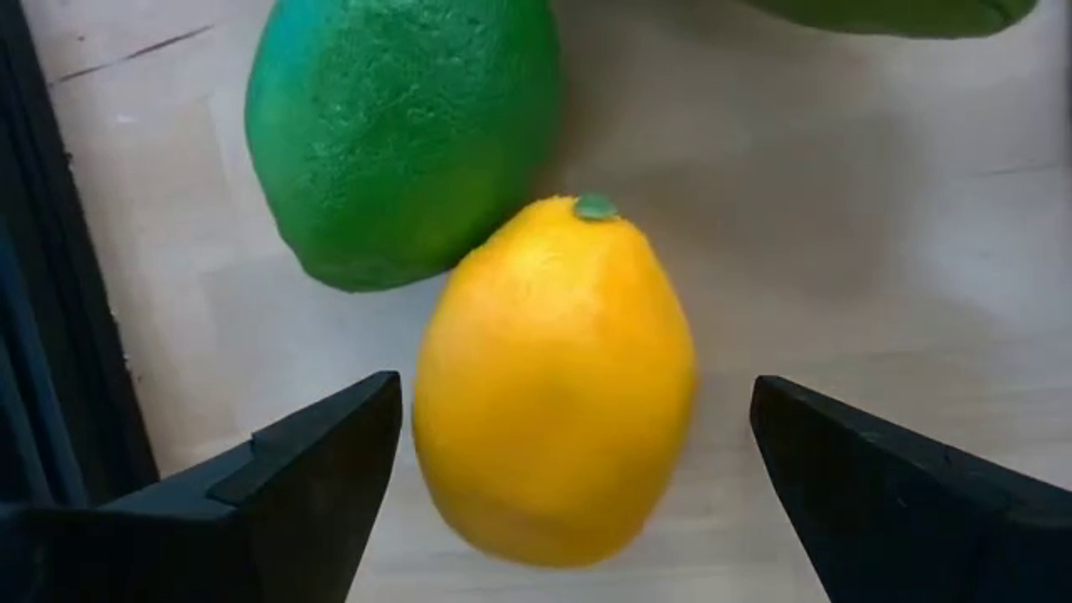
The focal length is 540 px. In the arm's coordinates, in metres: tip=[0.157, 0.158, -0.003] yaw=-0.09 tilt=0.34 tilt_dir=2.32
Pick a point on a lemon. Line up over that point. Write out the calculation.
Lemon: pixel (553, 382)
Going straight down, the gripper lands at: (589, 400)
Offset right in the image ≈ 0.001 m
Offset up in the image ≈ 0.012 m
Image right, in the arm's axes = (cos(yaw), sin(yaw)) = (cos(-0.09), sin(-0.09)) = (0.996, -0.090)
Image up, in the arm's axes = (-sin(yaw), cos(yaw)) = (0.090, 0.996)
Move = offset right * image right + offset up * image up = 0.001 * (0.996, -0.090) + 0.012 * (0.090, 0.996) = (0.002, 0.012) m
Target = tip + move = (0.157, 0.158) + (0.002, 0.012) = (0.159, 0.170) m
Distance to move = sqrt(0.002^2 + 0.012^2) = 0.012 m
Already lined up (within 0.02 m)? 0.012 < 0.02, so yes
